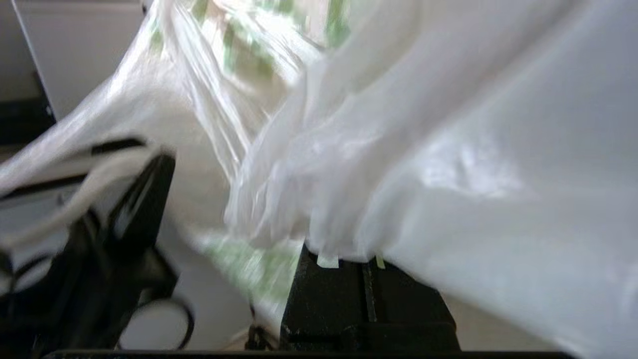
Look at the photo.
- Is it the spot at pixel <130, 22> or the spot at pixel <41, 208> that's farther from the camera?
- The spot at pixel <130, 22>.
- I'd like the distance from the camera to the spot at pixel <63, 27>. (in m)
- 0.712 meters.
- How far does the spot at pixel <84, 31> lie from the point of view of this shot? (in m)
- 0.735 meters.
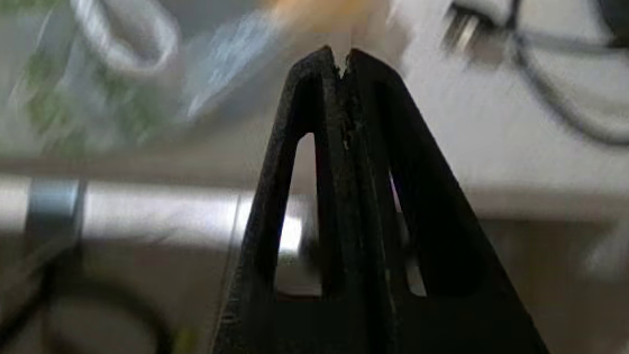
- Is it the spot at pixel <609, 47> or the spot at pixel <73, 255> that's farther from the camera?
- The spot at pixel <73, 255>.
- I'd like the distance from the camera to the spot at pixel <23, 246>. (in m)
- 1.395 meters.
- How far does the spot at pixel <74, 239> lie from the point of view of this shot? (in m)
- 1.369 meters.
